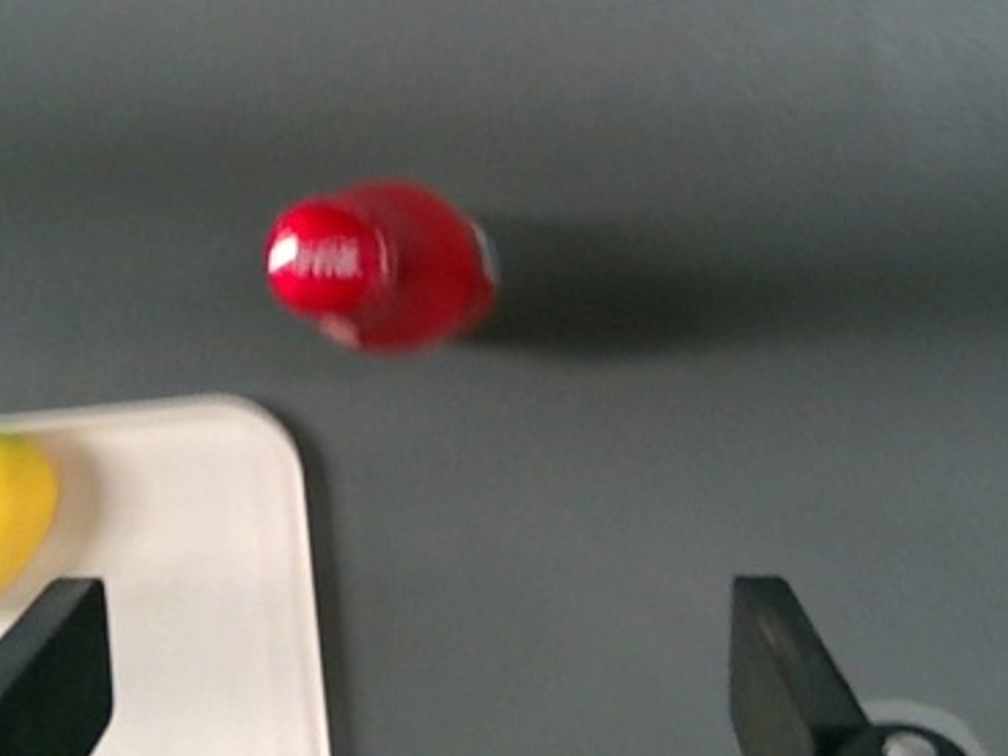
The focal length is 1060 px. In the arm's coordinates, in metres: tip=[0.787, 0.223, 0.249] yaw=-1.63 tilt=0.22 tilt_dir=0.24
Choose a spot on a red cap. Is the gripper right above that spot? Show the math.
Red cap: at (327, 253)
Going straight down, the gripper lands at: (500, 424)
Error right in the image ≈ -0.029 m
Error up in the image ≈ 0.056 m
Image right, in the arm's axes = (cos(yaw), sin(yaw)) = (cos(-1.63), sin(-1.63)) = (-0.059, -0.998)
Image up, in the arm's axes = (-sin(yaw), cos(yaw)) = (0.998, -0.059)
Move = error right × image right + error up × image up = -0.029 × (-0.059, -0.998) + 0.056 × (0.998, -0.059) = (0.058, 0.026) m
Goal = tip + move = (0.787, 0.223) + (0.058, 0.026) = (0.845, 0.249) m
Length of the move = √(0.058² + 0.026²) = 0.064 m
Lined up (within 0.02 m)? 0.064 ≥ 0.02, so no
